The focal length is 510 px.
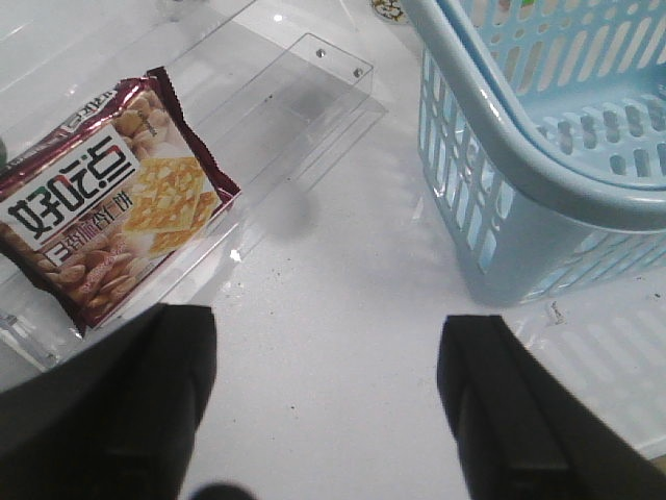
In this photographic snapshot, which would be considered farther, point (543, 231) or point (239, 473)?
point (239, 473)

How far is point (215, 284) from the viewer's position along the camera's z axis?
1.262 feet

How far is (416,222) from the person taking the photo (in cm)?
41.0

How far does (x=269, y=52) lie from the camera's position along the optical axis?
520 millimetres

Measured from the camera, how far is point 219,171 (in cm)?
38.8

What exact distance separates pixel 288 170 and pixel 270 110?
0.241 ft

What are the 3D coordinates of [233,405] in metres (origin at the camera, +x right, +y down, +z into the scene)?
(-0.066, 0.118, 0.338)

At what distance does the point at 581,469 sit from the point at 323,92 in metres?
0.452

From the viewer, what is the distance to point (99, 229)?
0.321 meters

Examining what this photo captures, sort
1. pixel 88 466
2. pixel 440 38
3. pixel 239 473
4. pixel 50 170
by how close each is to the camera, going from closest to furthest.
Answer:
pixel 88 466 → pixel 440 38 → pixel 50 170 → pixel 239 473

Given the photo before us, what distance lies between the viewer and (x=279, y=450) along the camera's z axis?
32.3 cm

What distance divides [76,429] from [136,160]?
0.909ft

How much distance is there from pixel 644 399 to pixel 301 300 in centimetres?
23.7

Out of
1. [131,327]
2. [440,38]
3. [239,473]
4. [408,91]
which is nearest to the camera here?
[131,327]

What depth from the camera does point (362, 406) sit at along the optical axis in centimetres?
33.6

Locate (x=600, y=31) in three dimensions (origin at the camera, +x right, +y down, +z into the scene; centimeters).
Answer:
(21.3, -15.5, 41.0)

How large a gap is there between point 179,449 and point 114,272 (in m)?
0.283

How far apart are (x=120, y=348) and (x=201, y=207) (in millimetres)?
299

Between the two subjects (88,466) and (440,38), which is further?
(440,38)

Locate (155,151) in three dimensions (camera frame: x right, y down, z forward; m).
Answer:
(-0.116, -0.049, 0.333)

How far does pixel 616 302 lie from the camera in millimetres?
370

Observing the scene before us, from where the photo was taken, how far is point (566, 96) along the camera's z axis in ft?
1.501

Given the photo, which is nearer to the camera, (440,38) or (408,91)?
(440,38)
